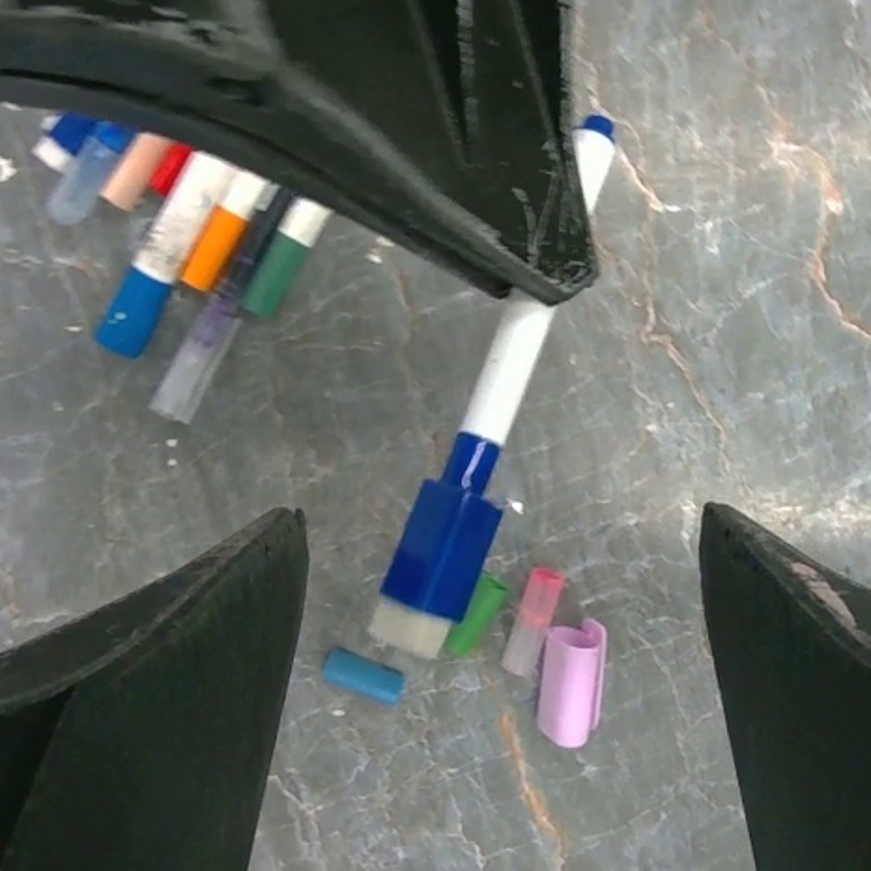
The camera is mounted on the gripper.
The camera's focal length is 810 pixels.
Can you estimate how wide the lilac cap seen at (578,645) actually is? In centimeters, please. Just the number.
=> 2.2
Give me the direct distance from the lilac cap seen at (578,645) to the blue cap seen at (352,673). In centimeters, please. Just the number.
=> 8.5
Figure out the length of the lilac cap seen at (578,645). In centimeters, please. Just the number.
=> 4.2
What distance separates the blue cap seen at (352,673) from the camera? In centimeters, please. Just the number.
=> 30.0
